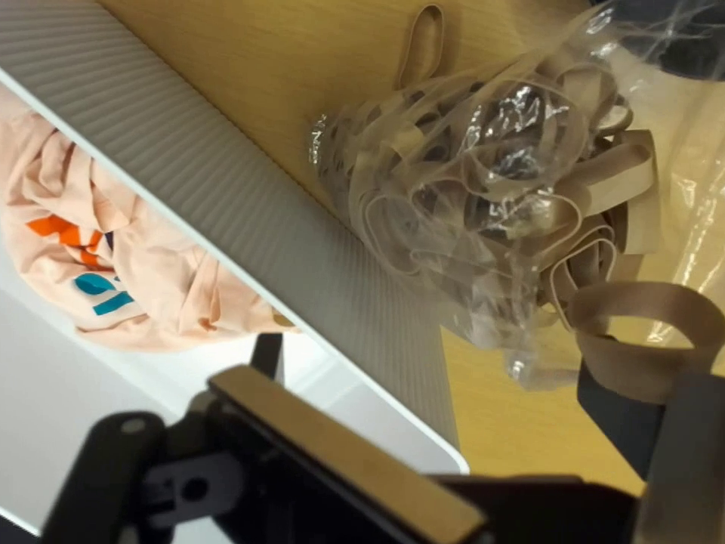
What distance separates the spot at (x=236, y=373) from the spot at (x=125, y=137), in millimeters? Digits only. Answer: 201
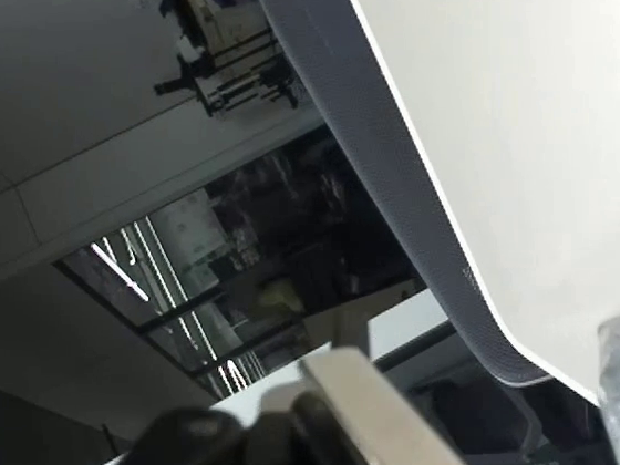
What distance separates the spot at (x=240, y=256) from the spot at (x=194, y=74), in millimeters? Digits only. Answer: 1269
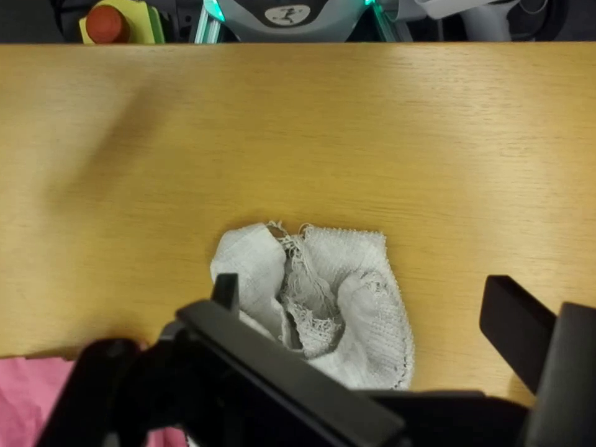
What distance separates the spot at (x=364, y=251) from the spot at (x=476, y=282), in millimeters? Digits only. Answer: 100
